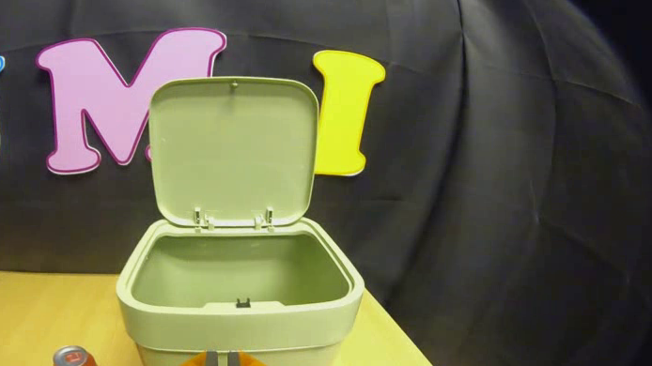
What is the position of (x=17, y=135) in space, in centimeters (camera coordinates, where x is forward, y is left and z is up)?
(33.7, 55.7, 14.2)

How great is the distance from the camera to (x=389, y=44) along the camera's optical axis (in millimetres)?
596

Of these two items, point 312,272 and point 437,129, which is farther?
point 437,129

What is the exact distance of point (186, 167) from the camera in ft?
1.058

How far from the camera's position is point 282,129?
347mm

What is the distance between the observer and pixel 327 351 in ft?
0.708

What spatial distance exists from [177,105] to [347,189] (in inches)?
17.81

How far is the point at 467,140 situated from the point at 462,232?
0.848 ft

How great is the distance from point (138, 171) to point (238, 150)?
285mm

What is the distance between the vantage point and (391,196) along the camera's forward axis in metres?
0.739

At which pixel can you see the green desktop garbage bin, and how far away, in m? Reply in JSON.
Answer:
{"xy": [240, 316], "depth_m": 0.179}

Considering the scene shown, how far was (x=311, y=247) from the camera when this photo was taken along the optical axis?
35.8 centimetres

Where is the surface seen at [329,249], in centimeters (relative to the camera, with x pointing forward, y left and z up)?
(31.0, -0.5, -7.7)

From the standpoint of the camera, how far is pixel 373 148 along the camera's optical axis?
66.8 cm

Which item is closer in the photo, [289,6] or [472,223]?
[289,6]

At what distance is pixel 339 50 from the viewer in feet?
1.830

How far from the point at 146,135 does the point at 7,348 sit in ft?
1.865

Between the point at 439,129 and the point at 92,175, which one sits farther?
the point at 439,129
